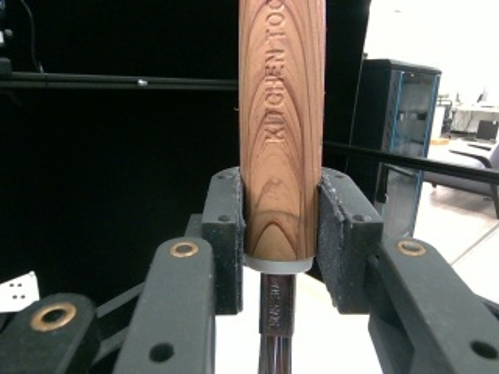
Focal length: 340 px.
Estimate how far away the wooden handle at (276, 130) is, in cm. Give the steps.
Real span ≈ 2.3 cm
Opposite edges: (240, 130), (322, 130)
Span in the image = 322 − 240 = 82 px
Depth = focal length × real span / span in the image = 340 × 2.3 / 82 = 9.5 cm
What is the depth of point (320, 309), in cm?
59.2
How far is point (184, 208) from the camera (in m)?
1.375
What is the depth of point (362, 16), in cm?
123.7
